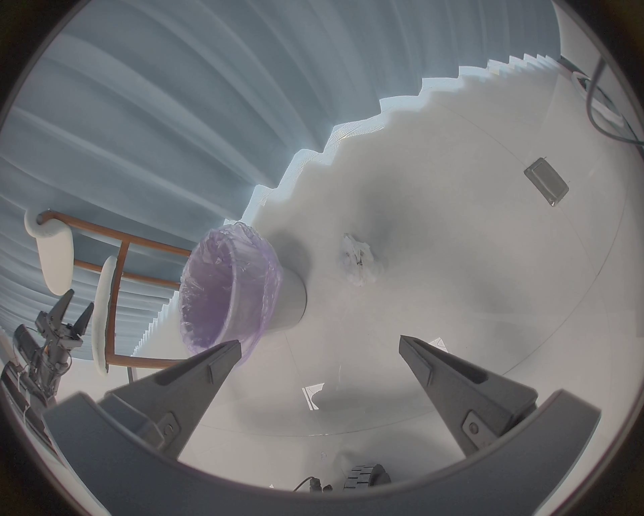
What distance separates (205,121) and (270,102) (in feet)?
0.63

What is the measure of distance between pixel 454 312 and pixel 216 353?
1.282ft

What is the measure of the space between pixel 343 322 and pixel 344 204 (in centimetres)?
31.2

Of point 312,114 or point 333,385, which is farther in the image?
point 312,114

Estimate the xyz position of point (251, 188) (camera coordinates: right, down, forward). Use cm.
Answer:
(-27.8, -27.4, 63.2)

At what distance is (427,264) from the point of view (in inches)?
13.25

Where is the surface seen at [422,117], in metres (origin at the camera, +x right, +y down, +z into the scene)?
(0.329, -0.458, 0.418)

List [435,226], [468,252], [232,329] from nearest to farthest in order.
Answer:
[232,329], [468,252], [435,226]

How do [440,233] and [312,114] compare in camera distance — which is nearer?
[440,233]

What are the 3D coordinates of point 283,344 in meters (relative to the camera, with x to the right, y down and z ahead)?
(-0.105, 0.243, 0.451)

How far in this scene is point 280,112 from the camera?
41.2cm

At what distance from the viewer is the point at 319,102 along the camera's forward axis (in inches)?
17.08

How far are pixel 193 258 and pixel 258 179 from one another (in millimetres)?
369

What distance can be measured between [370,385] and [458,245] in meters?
0.36

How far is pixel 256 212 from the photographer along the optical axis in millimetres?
665

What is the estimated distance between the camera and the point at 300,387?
1.295 feet

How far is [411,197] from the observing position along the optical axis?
0.39 meters

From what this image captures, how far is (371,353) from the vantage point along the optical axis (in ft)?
1.13

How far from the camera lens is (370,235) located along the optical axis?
16.33 inches

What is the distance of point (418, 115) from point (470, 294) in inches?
22.07

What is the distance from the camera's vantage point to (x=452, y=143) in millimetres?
357

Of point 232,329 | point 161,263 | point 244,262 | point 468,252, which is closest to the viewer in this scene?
point 232,329
